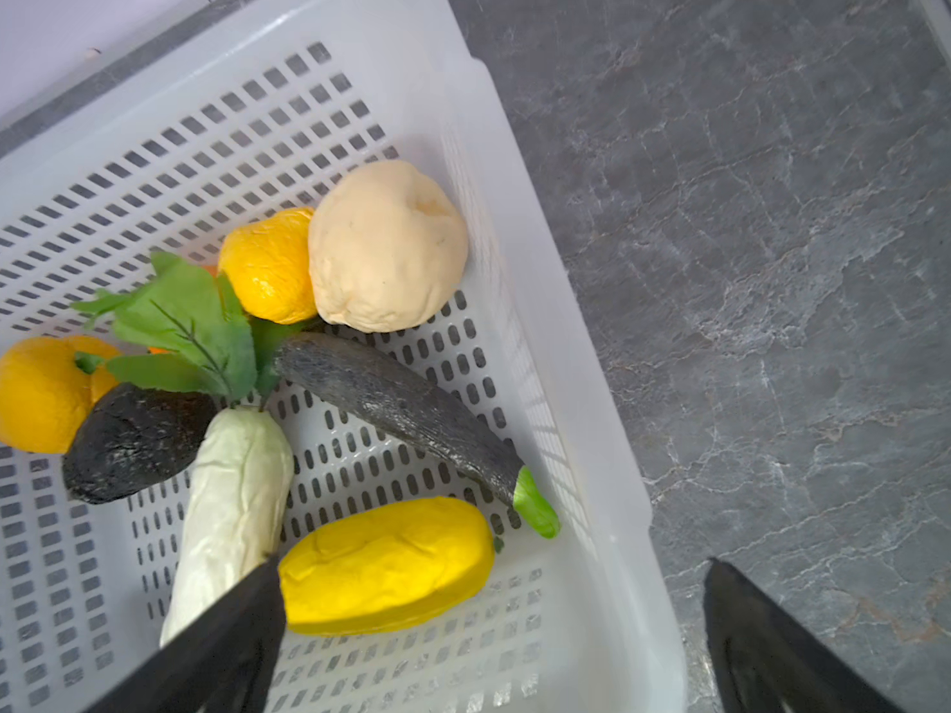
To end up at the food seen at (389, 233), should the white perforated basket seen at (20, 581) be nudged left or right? right
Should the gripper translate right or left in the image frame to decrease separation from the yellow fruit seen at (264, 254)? left
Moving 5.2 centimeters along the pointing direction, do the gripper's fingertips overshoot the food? No.
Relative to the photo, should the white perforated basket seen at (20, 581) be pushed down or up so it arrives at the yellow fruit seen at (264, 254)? up
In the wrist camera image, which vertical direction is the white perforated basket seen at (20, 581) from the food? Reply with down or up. down
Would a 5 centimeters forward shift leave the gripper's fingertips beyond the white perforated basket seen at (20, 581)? No.
